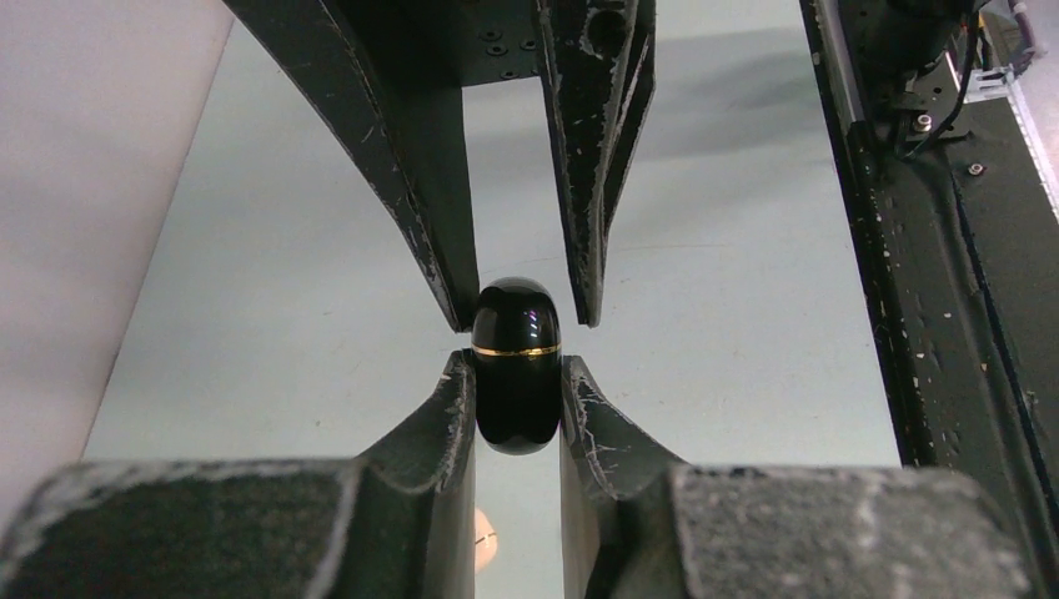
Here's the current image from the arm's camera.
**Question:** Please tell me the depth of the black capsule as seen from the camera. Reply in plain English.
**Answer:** The black capsule sits 13.1 centimeters from the camera.

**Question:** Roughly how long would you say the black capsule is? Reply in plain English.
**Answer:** The overall length of the black capsule works out to 4.4 centimeters.

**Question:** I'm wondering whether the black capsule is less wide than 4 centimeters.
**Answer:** yes

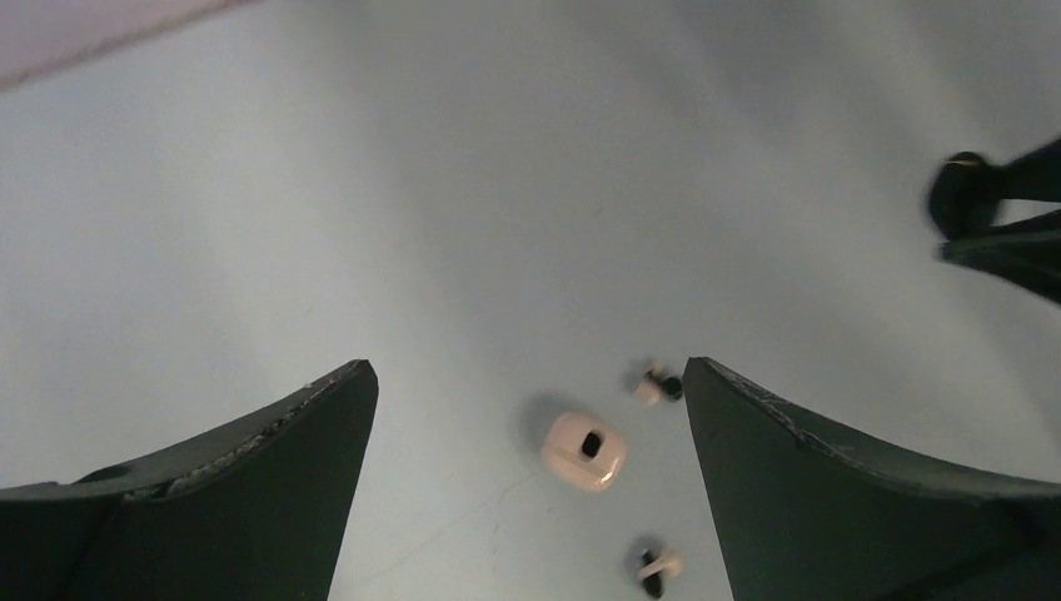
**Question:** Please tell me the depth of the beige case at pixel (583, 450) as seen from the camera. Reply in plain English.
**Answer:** The beige case at pixel (583, 450) sits 35.8 centimeters from the camera.

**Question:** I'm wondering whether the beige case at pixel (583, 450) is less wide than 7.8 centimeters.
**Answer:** yes

